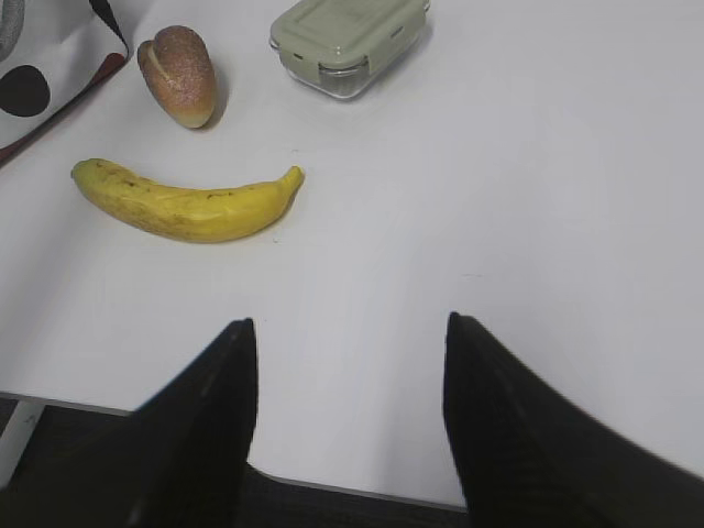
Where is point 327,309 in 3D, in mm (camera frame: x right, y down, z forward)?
(-19, 47, 384)

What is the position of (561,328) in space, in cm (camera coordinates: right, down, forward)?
(13.7, 5.6, 35.9)

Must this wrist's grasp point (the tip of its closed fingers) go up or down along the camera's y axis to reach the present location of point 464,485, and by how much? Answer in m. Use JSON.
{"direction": "down", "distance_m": 0.022}

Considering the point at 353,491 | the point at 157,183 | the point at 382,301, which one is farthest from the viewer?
the point at 157,183

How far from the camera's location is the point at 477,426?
0.096 m

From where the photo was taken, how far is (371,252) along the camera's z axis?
41.0 centimetres

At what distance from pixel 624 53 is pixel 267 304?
413 mm

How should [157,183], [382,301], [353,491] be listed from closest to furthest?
[353,491], [382,301], [157,183]

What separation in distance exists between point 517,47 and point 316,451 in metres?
0.425

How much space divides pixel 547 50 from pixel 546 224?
0.718ft

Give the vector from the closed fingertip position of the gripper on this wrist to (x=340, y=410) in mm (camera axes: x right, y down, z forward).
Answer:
(-8, 80, 219)

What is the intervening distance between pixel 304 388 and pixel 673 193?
0.315 m

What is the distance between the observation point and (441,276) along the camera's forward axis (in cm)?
39.1

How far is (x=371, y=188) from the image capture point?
0.447m

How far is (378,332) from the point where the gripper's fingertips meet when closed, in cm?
25.1

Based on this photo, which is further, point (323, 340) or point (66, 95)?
point (66, 95)

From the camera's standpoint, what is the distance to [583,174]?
0.436 metres

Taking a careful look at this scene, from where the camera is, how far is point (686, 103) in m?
0.473

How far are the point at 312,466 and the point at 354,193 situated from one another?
21.5 centimetres

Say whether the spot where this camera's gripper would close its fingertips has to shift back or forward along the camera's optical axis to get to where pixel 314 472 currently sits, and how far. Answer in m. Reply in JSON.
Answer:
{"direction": "forward", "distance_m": 0.200}

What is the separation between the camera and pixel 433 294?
38.3 cm

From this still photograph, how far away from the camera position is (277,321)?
0.382 m

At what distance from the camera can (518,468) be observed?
0.252 ft

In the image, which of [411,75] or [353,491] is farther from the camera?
[411,75]

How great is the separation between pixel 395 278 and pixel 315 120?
189mm

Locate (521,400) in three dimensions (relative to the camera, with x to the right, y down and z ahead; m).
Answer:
(0.026, 0.024, 0.084)

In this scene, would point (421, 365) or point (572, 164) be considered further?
point (572, 164)
